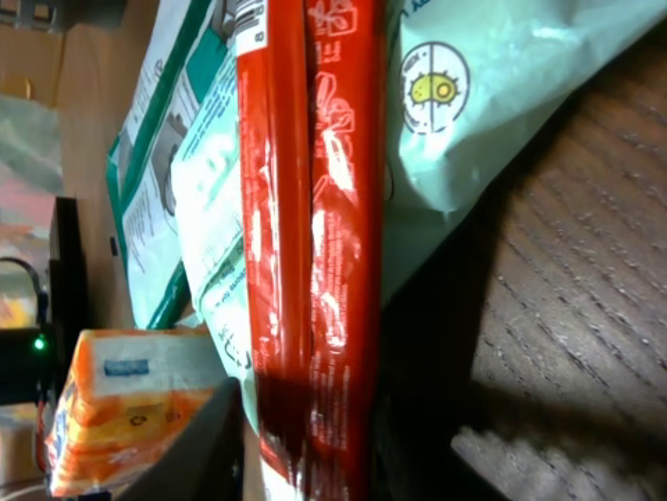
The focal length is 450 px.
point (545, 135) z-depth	0.075 meters
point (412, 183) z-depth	0.073 meters
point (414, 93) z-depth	0.068 meters
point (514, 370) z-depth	0.077 meters
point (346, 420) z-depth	0.077 meters
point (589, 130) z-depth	0.070 meters
